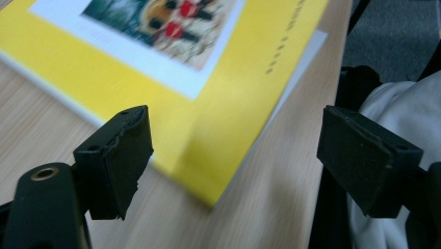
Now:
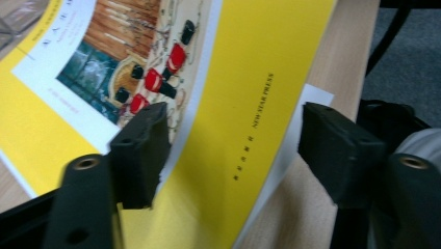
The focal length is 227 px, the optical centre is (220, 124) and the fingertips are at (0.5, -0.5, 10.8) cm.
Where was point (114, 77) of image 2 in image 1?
[146, 9]
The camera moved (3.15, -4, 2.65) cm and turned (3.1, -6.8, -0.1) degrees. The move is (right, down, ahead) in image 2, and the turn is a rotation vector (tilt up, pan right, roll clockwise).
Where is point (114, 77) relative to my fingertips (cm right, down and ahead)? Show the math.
Same point in image 1: (146, 9)
Lens distortion: small
Corrected for the turn = (146, 9) rotated by (-3.1, 6.8, 0.1) degrees = (176, 27)
Disparity in x = 176 - 114 = 62 px
Pixels from centre = 176 - 220 = -44 px
Depth = (focal length · move right - pixels from centre · move ahead) / disparity = (227 · 3.15 - (-44) · 2.65) / 62 = (715.05 - (-116.6)) / 62 = 831.65 / 62 = 13.4 cm
Right of the camera = (x - centre x) · depth / focal length = (114 - 220) · 13.4 / 227 = -6.3 cm
Down from the camera = (y - centre y) · depth / focal length = (77 - 124) · 13.4 / 227 = -2.8 cm
From the fingertips = (right, down, depth) - fingertips = (-6.3, -2.8, 13.4) - (0.5, -0.5, 10.8) = (-6.8, -2.3, 2.6) cm
If I closed now, would that point be between the fingertips? no
